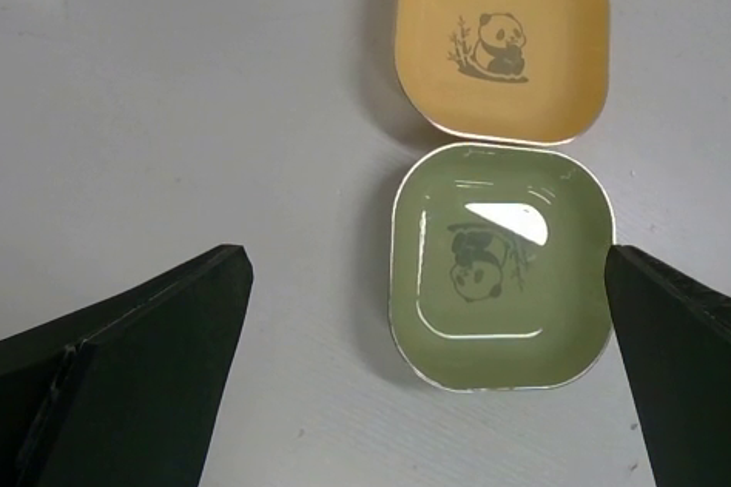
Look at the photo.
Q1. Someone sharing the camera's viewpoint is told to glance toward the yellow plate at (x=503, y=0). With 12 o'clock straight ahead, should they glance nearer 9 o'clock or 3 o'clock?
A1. 3 o'clock

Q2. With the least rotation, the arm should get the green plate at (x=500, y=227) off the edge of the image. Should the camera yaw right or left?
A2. left

